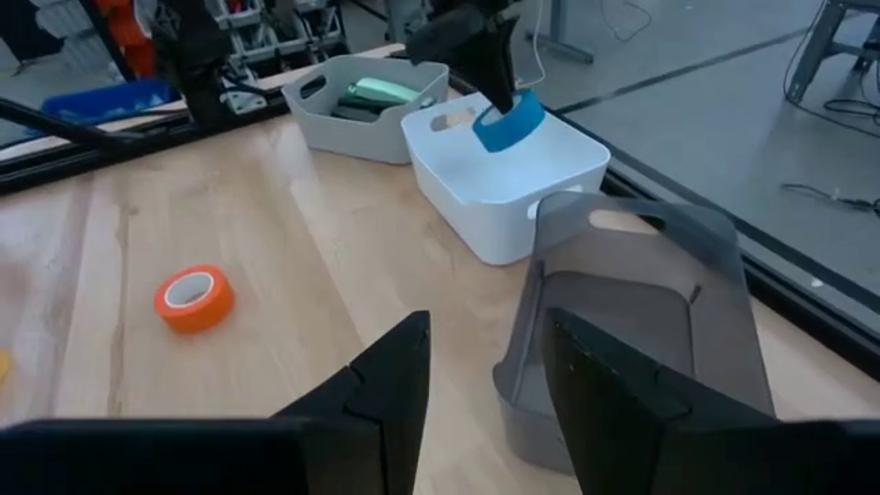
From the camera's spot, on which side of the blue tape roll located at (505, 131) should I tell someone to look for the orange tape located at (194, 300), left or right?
left

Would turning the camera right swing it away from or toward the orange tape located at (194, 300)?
away from

